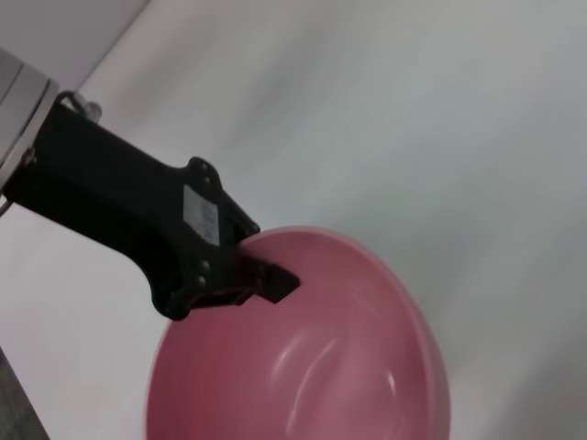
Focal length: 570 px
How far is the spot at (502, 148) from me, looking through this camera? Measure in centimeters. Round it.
Roughly 35cm from the viewpoint.
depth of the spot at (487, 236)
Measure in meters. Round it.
I'd estimate 0.34m.
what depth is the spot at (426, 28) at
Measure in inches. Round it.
It's 16in away.
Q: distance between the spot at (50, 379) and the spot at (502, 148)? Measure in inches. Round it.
About 15in.
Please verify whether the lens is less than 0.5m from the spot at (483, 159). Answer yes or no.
yes
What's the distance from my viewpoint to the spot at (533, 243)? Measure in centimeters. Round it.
Maybe 33cm.
